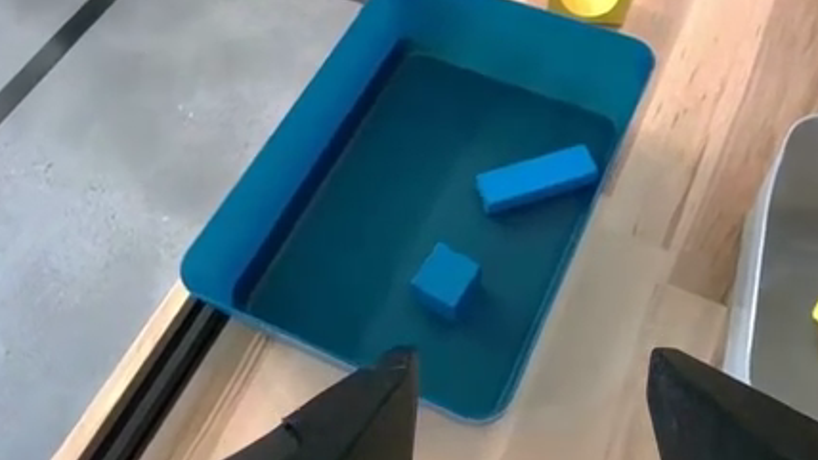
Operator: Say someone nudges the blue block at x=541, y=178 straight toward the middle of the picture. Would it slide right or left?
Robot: left
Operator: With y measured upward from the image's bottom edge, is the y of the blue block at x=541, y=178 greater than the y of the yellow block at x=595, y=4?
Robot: no
